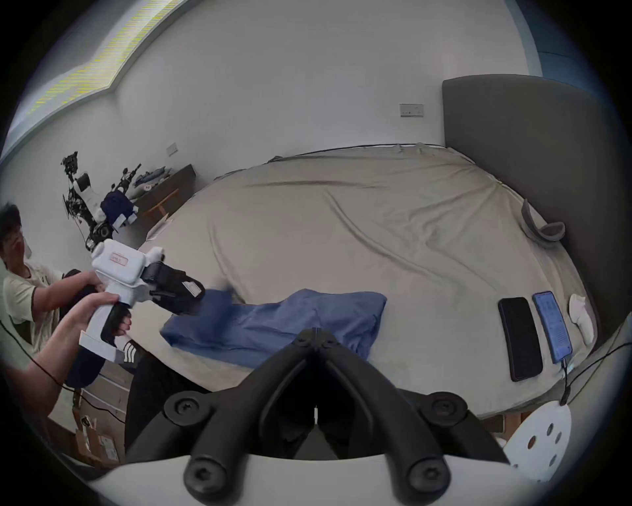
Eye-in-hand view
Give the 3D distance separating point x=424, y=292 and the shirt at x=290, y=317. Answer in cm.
Around 23.8 centimetres.

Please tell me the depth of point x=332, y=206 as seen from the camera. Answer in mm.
Around 584 millimetres.

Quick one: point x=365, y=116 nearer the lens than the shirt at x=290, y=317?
No.

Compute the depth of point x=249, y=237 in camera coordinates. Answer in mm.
Around 561 millimetres.

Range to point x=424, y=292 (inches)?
Around 11.7 inches.

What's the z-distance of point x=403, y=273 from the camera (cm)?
Around 33.9 centimetres.

